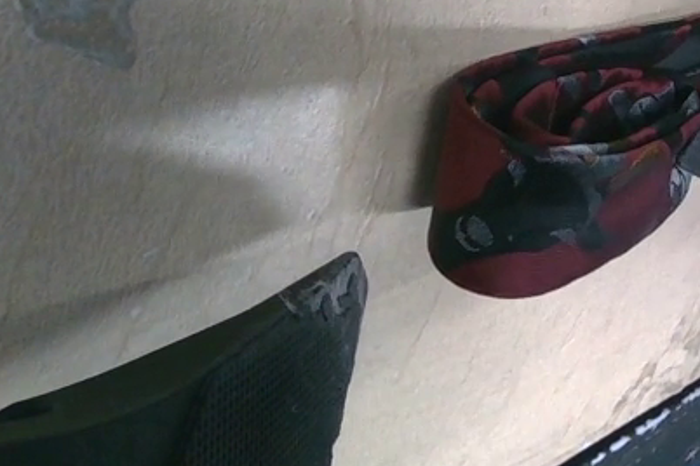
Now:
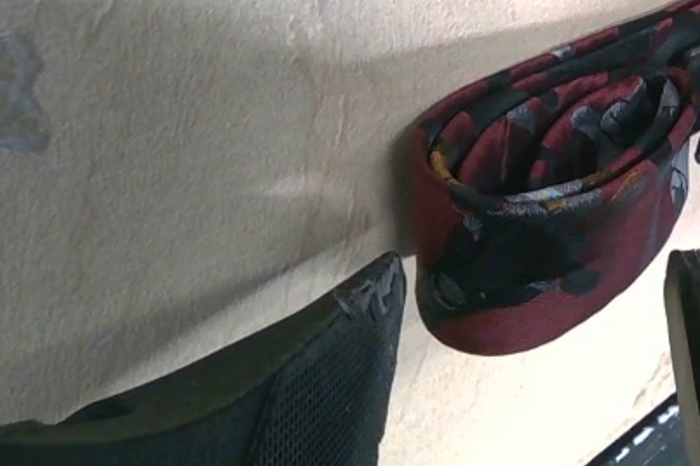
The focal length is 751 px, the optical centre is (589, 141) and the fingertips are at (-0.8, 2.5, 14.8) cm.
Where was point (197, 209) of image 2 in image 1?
[247, 144]
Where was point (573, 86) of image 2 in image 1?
[614, 72]
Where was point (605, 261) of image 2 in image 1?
[613, 226]
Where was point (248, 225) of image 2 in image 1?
[288, 166]
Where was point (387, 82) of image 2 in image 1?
[426, 55]
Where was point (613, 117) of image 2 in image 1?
[641, 108]
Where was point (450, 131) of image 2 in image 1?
[481, 93]
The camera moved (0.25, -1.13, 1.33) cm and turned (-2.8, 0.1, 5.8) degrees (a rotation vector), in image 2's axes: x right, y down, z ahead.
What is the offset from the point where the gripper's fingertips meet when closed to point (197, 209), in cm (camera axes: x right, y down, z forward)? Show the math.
Match in image 1: (247, 144)
Lens distortion: small
With the camera's turn undone = (247, 144) rotated by (2.8, -0.1, -5.8) degrees = (246, 142)
Shift in y = 142 - 209 = -67 px
Pixels from centre = 142 - 141 = 1 px
Depth = (focal length · move down - pixels from centre · move ahead) / shift = (751 · (-1.13) - 1 · 1.33) / (-67) = (-848.63 - 1.33) / (-67) = -849.96 / (-67) = 12.7 cm
Right of the camera = (x - centre x) · depth / focal length = (197 - 589) · 12.7 / 751 = -6.6 cm
Down from the camera = (y - centre y) · depth / focal length = (209 - 141) · 12.7 / 751 = 1.1 cm
From the fingertips = (right, down, depth) - fingertips = (-6.6, 1.1, 12.7) - (-0.8, 2.5, 14.8) = (-5.8, -1.4, -2.1) cm
Would closing now pinch that exact spot? no
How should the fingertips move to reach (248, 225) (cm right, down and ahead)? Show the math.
Match in image 1: (288, 166)
Lens distortion: small
With the camera's turn undone = (288, 166) rotated by (2.8, -0.1, -5.8) degrees = (289, 160)
Shift in y = 160 - 225 = -65 px
Pixels from centre = 160 - 141 = 19 px
Depth = (focal length · move down - pixels from centre · move ahead) / shift = (751 · (-1.13) - 19 · 1.33) / (-65) = (-848.63 - 25.27) / (-65) = -873.9 / (-65) = 13.4 cm
Right of the camera = (x - centre x) · depth / focal length = (248 - 589) · 13.4 / 751 = -6.1 cm
Down from the camera = (y - centre y) · depth / focal length = (225 - 141) · 13.4 / 751 = 1.5 cm
From the fingertips = (right, down, depth) - fingertips = (-6.1, 1.5, 13.4) - (-0.8, 2.5, 14.8) = (-5.3, -1.0, -1.4) cm
Would closing now pinch that exact spot? no
